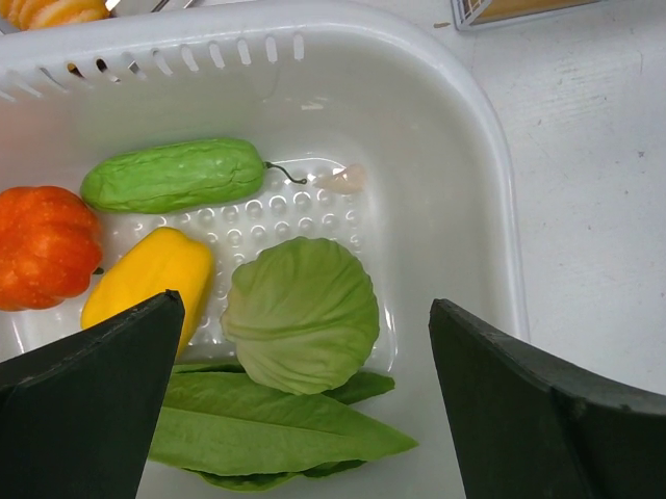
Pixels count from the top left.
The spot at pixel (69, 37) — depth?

178 millimeters.

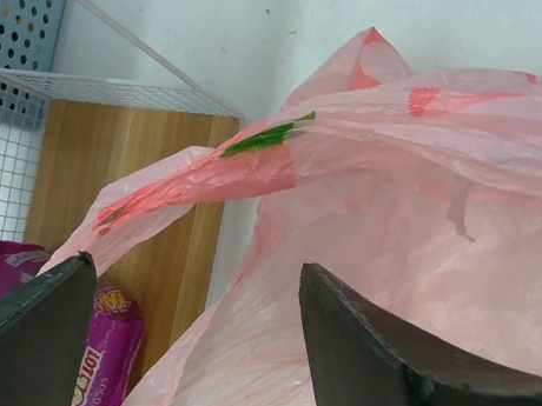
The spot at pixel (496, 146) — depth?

121 millimeters.

